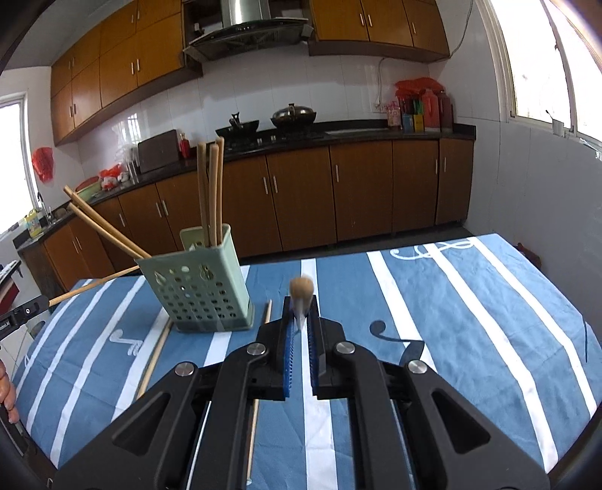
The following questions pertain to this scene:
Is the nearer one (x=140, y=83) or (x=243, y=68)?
(x=140, y=83)

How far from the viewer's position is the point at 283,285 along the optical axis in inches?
15.79

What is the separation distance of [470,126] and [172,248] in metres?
2.447

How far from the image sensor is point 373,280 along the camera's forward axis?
383mm

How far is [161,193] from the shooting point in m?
1.324

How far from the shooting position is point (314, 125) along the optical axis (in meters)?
1.730

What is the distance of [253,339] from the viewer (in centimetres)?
30.4

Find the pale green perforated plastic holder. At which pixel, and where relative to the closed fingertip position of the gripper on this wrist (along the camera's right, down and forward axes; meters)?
(199, 297), offset (-0.137, 0.034, 0.156)

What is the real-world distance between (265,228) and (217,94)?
3.976 ft

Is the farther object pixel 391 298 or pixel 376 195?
pixel 376 195

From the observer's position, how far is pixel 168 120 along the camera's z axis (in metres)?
1.568

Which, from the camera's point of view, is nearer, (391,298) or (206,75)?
(391,298)

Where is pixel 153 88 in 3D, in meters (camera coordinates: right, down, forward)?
(-1.169, -1.242, 1.244)

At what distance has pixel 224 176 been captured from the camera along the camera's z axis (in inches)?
52.46

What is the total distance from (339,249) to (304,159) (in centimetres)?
67.9

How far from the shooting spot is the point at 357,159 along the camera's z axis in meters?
1.346

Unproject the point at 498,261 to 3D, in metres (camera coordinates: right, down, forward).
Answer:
(0.416, 0.034, 0.358)

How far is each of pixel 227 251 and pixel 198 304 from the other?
95mm
